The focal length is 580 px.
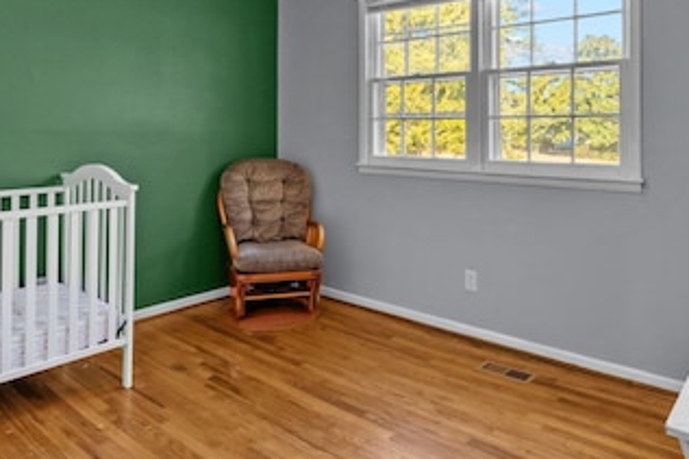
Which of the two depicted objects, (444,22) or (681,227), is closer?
(681,227)

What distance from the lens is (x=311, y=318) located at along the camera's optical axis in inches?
151

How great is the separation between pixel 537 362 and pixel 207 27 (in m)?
2.94

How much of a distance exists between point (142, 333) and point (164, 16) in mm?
1978

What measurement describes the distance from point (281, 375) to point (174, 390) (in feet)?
1.66

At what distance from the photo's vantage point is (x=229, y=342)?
343 centimetres

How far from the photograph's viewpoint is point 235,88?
13.6 feet

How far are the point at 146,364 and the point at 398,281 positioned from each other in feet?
5.23

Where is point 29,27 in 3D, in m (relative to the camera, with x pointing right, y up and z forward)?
(-1.73, 1.11, 3.05)

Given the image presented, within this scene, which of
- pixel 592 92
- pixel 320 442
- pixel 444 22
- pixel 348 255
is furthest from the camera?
pixel 348 255

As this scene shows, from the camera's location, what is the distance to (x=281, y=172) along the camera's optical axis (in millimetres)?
4223

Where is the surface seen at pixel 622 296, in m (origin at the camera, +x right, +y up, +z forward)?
(1.36, -0.30, 2.96)

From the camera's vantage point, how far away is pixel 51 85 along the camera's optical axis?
10.5 feet

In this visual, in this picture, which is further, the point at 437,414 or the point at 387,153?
the point at 387,153

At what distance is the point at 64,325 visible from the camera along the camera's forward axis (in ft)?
8.81

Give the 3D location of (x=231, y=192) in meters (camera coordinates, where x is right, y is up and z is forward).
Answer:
(-0.78, 0.28, 4.04)

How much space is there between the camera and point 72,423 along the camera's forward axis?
2.56 m

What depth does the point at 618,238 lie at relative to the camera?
293cm

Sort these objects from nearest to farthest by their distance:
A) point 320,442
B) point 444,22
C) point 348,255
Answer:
point 320,442 → point 444,22 → point 348,255

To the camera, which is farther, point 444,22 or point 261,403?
point 444,22

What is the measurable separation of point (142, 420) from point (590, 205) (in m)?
2.31

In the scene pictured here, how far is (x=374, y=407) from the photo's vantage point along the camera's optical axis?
2.73 metres

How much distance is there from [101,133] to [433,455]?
2.54 meters
